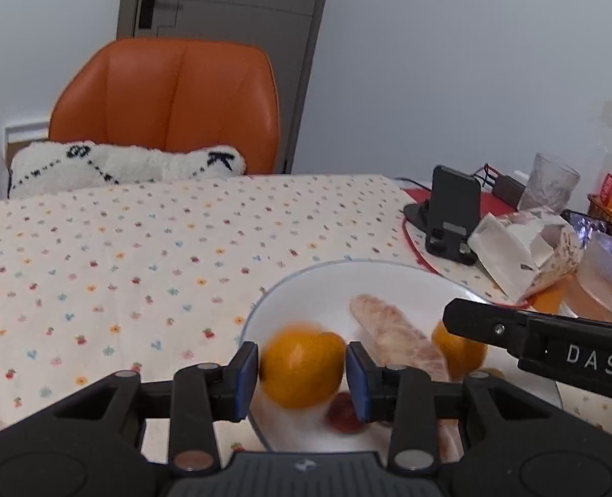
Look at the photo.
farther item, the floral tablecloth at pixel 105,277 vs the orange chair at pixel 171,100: the orange chair
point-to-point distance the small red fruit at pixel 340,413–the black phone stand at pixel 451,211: 28.5 cm
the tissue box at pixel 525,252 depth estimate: 31.6 cm
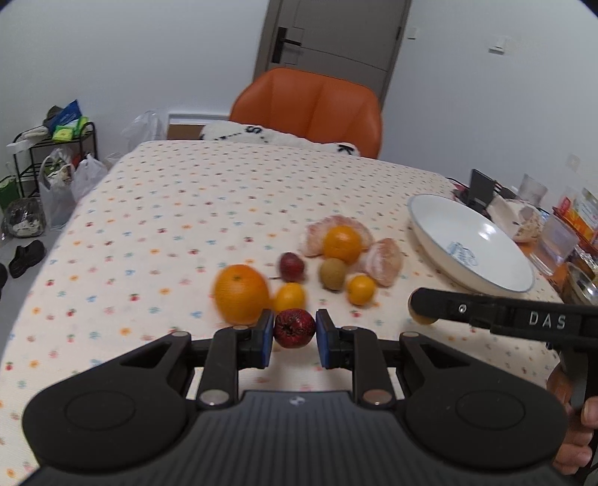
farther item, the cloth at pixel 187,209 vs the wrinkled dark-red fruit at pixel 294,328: the cloth
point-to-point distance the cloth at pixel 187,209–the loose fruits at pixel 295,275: 14.8 cm
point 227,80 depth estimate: 137.7 cm
